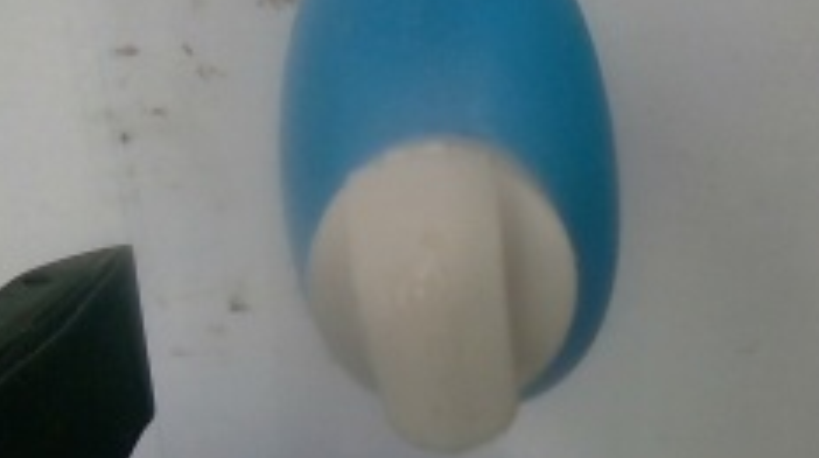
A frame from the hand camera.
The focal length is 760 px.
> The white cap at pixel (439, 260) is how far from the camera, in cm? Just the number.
8.3
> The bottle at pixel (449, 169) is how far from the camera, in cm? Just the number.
8.8
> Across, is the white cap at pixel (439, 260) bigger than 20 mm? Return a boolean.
true
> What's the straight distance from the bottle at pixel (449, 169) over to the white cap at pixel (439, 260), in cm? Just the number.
1.1
